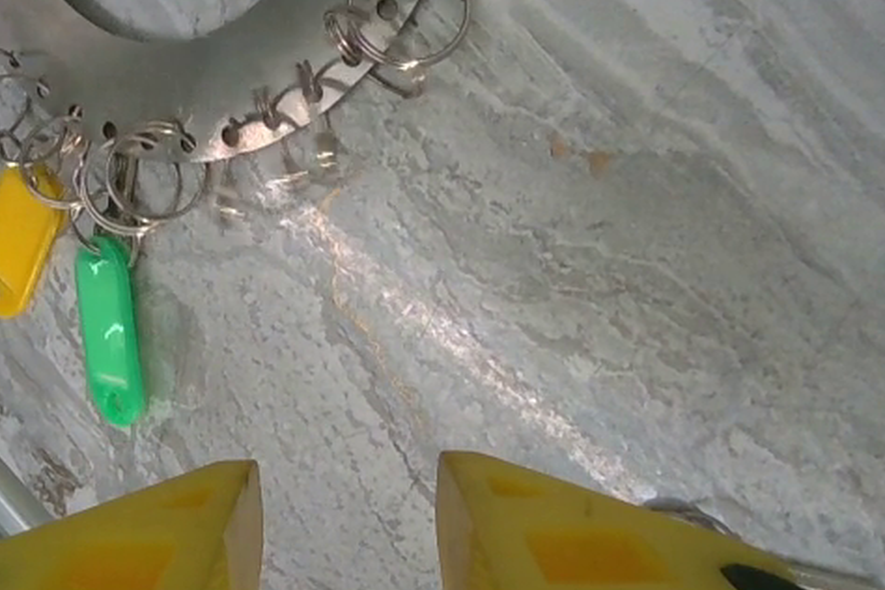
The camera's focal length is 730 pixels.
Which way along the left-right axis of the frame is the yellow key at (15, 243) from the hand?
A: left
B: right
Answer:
A
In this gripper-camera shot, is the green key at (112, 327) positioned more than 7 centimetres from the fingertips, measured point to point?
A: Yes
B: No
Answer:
A
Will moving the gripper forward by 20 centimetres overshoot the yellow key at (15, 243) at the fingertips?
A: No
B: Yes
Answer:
B
